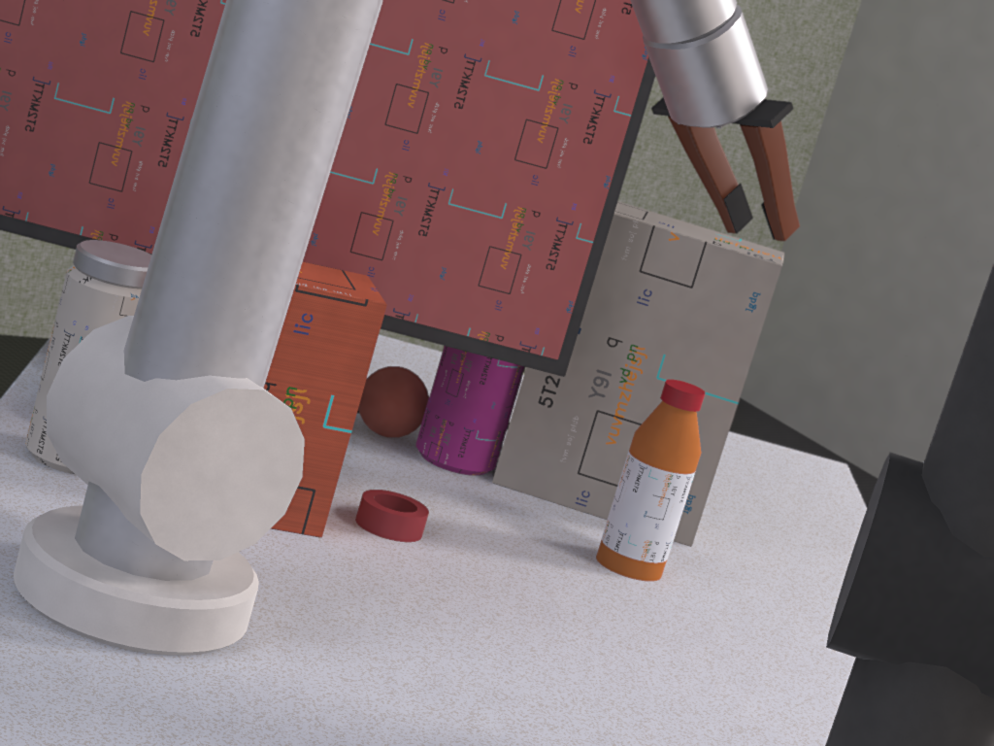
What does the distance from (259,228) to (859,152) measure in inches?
164.63

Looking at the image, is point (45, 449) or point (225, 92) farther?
point (45, 449)

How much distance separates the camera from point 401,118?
1704mm

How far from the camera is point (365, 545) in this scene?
1618 mm

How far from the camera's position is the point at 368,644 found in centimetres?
144.9

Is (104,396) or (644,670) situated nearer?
(104,396)

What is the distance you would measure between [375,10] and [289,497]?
0.285 metres

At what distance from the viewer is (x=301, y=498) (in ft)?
5.229

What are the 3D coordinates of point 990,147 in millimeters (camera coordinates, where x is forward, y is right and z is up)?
(5059, 1059, 484)

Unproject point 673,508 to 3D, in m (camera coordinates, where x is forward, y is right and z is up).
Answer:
(1.700, 0.127, -0.098)

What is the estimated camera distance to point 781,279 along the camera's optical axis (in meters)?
5.529

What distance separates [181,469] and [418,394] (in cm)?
54.7

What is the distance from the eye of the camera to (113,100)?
1.690 metres

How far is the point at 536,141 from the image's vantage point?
5.623ft

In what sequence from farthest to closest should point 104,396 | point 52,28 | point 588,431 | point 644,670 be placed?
point 588,431
point 52,28
point 644,670
point 104,396

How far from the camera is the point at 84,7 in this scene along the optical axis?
167.1 cm

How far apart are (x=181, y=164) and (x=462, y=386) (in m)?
0.519
